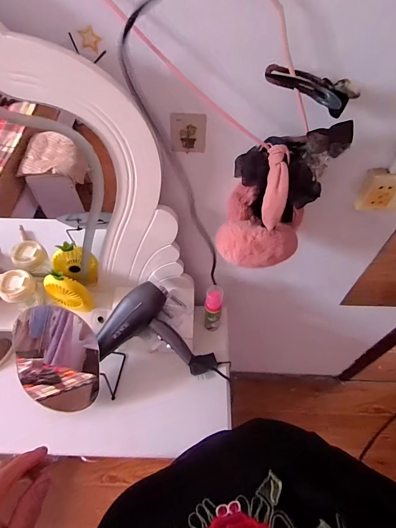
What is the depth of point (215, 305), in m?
0.752
